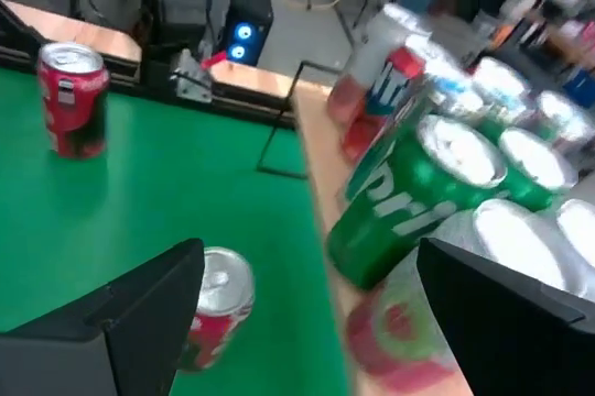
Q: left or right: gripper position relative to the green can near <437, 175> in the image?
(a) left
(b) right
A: a
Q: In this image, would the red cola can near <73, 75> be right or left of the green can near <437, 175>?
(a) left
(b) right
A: a
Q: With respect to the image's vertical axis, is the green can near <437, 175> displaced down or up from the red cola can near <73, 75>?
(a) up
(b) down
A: b
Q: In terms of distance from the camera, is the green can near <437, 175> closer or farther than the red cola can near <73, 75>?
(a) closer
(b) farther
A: a
